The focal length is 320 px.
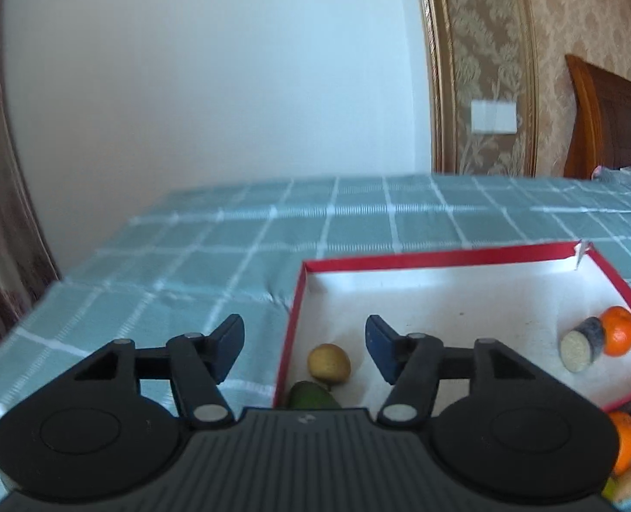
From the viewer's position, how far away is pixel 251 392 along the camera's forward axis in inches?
8.41

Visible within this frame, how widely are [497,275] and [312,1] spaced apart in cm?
74.8

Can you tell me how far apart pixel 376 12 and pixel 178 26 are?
1.661 ft

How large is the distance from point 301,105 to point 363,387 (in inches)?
28.06

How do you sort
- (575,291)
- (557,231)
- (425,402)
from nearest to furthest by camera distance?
(425,402) < (575,291) < (557,231)

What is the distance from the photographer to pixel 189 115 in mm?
717

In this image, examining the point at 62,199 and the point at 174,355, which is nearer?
the point at 174,355

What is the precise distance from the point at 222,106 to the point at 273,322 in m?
0.647

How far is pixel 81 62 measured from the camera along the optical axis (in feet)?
1.916

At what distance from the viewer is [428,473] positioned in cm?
4.4

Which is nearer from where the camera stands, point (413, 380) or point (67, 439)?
point (67, 439)

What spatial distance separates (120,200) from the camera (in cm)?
79.0

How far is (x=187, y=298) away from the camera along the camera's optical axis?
31.7 centimetres

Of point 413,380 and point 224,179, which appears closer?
point 413,380

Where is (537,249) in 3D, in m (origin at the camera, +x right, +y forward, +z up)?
(0.231, 0.278, 0.004)

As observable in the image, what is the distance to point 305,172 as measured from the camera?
2.717ft

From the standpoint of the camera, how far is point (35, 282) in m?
0.762

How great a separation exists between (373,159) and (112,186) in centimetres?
73.5

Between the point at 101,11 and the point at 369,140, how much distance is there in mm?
845

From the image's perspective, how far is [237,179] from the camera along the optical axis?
0.815 metres

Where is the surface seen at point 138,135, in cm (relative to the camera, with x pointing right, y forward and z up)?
(-46.7, 71.7, 31.7)

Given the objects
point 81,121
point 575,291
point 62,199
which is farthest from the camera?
point 62,199

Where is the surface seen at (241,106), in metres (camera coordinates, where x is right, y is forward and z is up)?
(-0.183, 0.727, 0.370)
